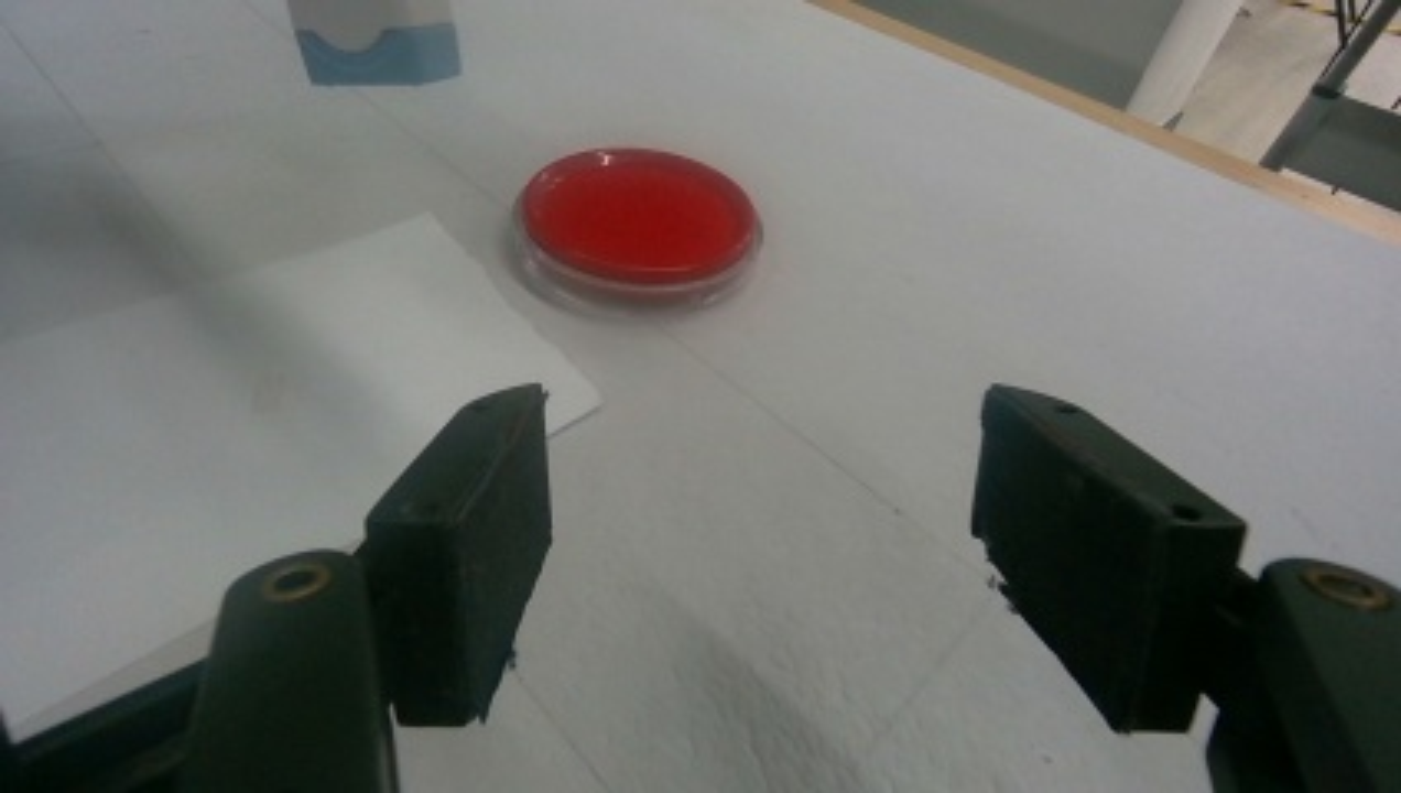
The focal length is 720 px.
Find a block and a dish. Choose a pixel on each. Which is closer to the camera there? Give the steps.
Block: at (375, 44), depth ≈ 12.2 cm
Dish: at (639, 223), depth ≈ 22.7 cm
Depths: 12.2 < 22.7
Closer to the camera: block
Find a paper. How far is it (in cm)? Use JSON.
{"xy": [213, 434], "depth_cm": 16.6}
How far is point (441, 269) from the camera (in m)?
0.219
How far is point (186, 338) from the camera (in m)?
0.186
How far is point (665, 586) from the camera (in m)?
0.153
